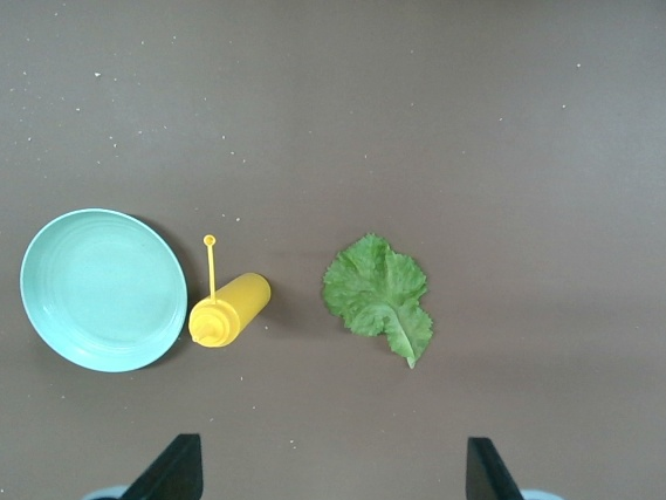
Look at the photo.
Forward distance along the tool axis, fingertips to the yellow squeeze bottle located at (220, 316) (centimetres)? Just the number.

25

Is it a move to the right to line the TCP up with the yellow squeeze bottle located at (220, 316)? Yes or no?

No.

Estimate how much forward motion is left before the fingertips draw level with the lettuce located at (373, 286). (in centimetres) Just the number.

39

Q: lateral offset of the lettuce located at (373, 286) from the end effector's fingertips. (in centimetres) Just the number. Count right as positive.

2

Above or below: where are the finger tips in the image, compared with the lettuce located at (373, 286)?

Below.

